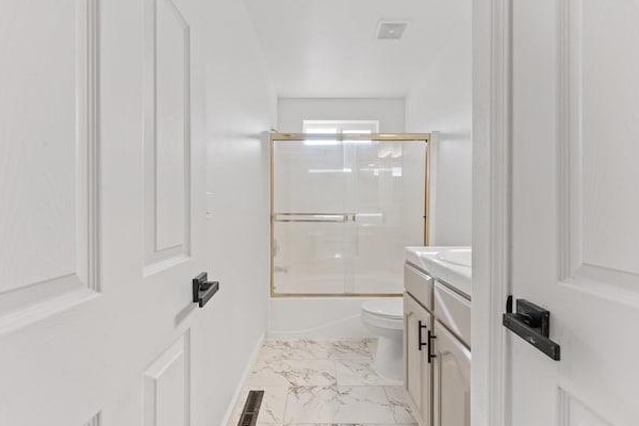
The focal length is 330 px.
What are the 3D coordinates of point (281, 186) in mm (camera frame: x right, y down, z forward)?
(-357, -245, 3074)

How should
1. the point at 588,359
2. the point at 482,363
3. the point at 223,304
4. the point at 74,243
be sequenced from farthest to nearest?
the point at 223,304, the point at 482,363, the point at 588,359, the point at 74,243

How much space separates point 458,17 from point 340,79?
1260mm

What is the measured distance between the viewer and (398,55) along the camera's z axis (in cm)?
267

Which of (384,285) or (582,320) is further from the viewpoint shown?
(384,285)

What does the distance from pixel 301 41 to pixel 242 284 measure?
180 centimetres

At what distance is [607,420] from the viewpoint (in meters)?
0.45

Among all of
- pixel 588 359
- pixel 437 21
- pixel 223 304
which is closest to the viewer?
pixel 588 359

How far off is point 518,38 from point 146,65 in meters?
0.71

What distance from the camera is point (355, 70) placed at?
2.97 m

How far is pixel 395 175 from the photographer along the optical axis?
3096 millimetres

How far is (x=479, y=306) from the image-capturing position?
0.79 m

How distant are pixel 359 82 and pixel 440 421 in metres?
2.90

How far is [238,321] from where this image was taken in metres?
1.96

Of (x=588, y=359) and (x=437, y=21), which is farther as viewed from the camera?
(x=437, y=21)

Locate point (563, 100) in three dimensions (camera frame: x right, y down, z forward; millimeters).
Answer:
(395, -182, 532)

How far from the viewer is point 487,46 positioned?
2.39 feet

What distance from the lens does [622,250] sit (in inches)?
17.8

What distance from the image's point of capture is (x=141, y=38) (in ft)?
1.83

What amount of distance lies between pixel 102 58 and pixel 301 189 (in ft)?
8.67

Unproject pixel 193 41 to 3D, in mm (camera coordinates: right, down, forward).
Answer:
(-318, -433, 823)

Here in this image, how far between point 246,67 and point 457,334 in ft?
6.23

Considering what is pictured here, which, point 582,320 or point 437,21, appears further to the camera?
point 437,21
